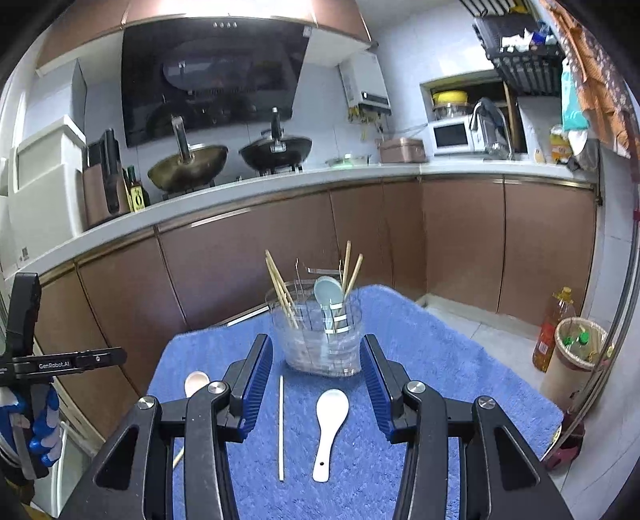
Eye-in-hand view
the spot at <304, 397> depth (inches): 13.4
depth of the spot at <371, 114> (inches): 57.9
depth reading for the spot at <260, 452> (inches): 9.9
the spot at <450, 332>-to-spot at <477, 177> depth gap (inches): 17.6
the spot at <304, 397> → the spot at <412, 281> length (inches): 40.6
